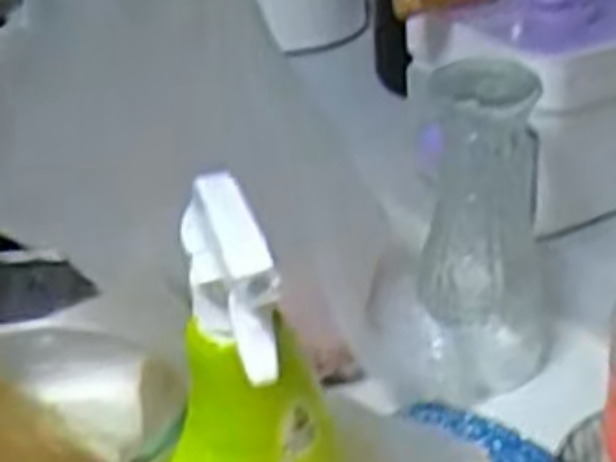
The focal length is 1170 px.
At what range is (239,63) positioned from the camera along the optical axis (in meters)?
0.569

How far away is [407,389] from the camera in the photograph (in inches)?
25.18

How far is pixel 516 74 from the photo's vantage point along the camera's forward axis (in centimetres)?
61.0

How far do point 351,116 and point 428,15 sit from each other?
0.957 feet

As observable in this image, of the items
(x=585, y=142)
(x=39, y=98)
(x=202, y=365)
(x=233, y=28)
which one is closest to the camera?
(x=202, y=365)

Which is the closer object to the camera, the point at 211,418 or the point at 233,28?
the point at 211,418

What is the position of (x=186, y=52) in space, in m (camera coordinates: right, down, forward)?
(-0.057, -0.084, 0.552)

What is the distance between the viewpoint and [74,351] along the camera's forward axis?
612 millimetres

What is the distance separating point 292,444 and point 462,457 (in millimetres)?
103

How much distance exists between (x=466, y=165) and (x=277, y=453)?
21.4cm

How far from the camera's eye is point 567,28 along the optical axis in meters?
0.750

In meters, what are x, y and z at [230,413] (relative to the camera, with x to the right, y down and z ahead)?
(-0.030, 0.070, 0.457)

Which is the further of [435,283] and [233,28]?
[435,283]

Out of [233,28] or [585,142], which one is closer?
[233,28]

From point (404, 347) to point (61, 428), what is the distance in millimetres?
188

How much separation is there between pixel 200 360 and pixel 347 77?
615mm

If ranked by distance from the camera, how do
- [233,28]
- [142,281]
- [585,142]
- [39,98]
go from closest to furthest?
[39,98]
[233,28]
[142,281]
[585,142]

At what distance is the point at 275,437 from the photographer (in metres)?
0.463

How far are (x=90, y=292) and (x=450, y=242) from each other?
0.193m

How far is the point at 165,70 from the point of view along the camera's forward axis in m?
0.549

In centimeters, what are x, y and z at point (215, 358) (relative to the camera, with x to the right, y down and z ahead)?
(-3.5, 4.8, 45.0)

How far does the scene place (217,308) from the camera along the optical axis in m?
0.435

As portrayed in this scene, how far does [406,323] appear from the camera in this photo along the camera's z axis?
64.8 cm
